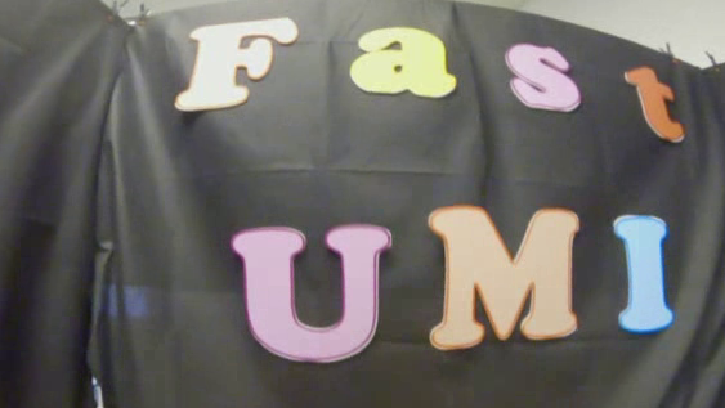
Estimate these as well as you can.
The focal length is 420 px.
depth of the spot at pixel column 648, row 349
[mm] 825
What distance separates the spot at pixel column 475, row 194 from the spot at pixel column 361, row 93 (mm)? 366
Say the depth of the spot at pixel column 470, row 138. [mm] 945
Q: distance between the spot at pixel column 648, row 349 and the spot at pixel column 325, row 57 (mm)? 1131
